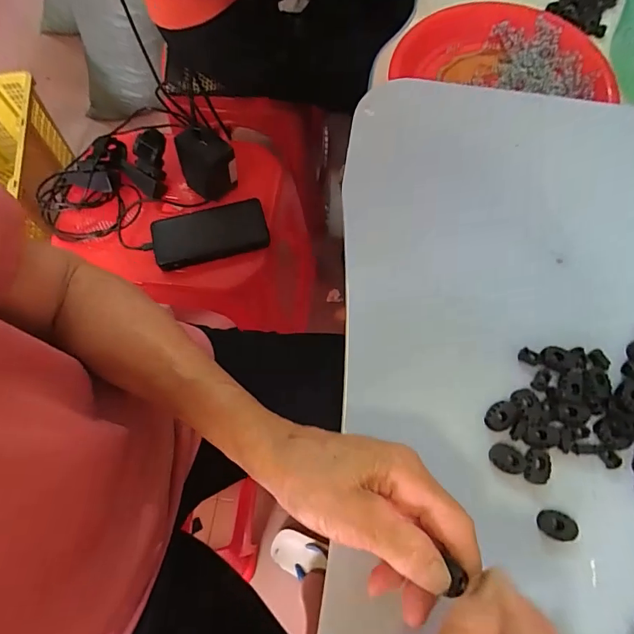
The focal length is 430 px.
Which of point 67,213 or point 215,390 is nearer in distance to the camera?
point 215,390

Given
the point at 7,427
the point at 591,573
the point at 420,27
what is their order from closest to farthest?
the point at 7,427 → the point at 591,573 → the point at 420,27

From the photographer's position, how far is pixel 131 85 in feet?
3.922

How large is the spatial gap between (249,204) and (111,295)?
336 millimetres

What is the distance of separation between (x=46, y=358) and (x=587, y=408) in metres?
0.346

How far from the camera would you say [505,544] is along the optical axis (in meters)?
0.270

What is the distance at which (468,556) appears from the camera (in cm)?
22.0

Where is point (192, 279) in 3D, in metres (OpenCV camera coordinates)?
(-0.175, -0.053, 0.607)

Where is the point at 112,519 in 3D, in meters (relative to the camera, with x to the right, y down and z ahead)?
(-0.135, 0.133, 0.284)

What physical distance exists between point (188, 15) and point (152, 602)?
70.5cm

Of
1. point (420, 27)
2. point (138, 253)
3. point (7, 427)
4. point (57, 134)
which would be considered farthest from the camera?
point (57, 134)

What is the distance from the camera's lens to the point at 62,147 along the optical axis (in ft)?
3.984

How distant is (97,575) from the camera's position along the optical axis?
0.277 metres

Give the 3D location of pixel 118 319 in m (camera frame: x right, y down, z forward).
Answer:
(-0.138, 0.002, 0.300)

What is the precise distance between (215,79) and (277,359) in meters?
0.529

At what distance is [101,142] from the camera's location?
64.1 centimetres

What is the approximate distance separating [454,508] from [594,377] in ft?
0.491

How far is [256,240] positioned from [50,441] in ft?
1.360

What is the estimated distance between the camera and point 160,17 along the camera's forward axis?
25.06 inches

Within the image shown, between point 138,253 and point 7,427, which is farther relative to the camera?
point 138,253

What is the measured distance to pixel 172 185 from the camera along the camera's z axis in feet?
2.186

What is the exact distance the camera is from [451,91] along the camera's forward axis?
365 mm

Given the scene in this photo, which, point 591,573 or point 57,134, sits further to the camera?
point 57,134
